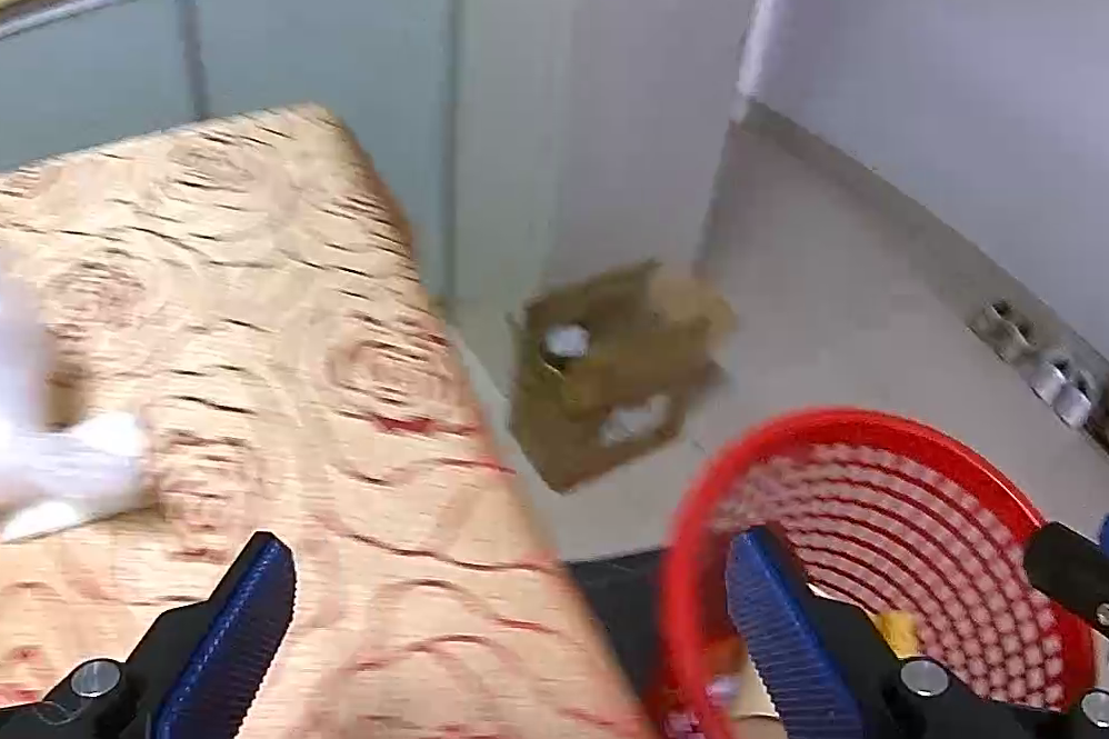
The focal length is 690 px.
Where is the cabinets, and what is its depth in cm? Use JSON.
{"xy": [315, 49], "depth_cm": 82.0}
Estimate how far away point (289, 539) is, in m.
0.22
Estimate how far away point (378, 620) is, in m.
0.20
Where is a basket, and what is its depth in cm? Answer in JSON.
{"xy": [852, 422], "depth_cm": 28.4}
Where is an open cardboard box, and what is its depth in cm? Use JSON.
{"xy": [607, 370], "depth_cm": 94.4}
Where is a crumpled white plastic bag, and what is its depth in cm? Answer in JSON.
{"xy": [5, 406], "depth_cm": 18.9}
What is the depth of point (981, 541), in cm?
26.9
